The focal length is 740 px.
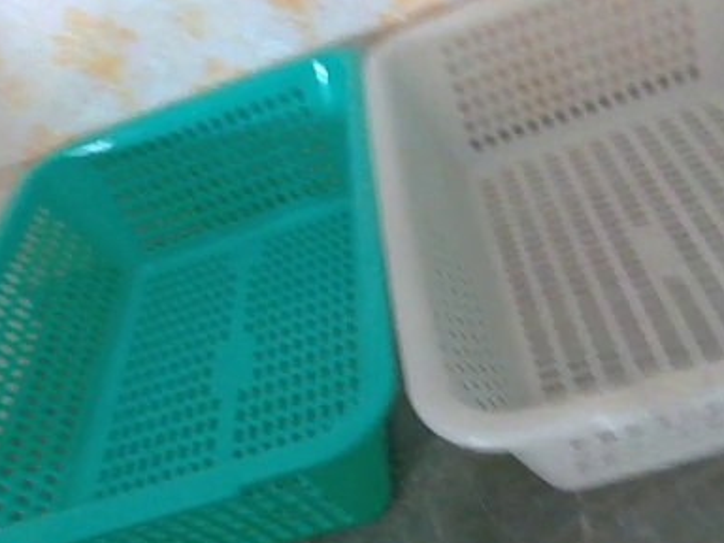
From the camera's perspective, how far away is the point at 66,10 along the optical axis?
0.517m

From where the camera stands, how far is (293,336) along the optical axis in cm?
47.4

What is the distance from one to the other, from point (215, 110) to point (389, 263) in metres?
0.267

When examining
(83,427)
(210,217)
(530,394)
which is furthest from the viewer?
(210,217)

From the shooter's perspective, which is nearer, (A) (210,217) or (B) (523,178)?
(B) (523,178)

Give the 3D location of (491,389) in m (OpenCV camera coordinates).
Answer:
(0.059, 0.054, 0.331)

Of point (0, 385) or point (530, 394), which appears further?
point (0, 385)

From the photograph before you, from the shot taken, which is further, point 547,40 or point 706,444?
point 547,40

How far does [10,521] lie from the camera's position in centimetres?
39.5

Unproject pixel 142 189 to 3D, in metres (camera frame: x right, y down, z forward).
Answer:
(-0.165, -0.061, 0.573)

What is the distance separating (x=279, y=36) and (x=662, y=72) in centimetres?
26.6

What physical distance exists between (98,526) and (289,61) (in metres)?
0.357

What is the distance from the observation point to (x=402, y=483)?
1.200ft

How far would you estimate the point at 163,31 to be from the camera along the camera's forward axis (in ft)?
1.730

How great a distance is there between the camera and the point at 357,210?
37.0 cm

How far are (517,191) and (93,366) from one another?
0.310 metres

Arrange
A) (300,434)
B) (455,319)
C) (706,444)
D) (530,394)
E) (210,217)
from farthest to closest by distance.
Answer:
1. (210,217)
2. (300,434)
3. (530,394)
4. (455,319)
5. (706,444)

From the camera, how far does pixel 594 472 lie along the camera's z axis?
0.301 metres

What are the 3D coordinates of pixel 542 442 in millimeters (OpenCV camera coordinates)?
(59, 56, 236)

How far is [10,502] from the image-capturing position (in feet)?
1.315

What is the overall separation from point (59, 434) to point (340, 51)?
1.003ft

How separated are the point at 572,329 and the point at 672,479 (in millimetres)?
101

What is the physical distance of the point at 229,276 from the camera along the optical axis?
549mm
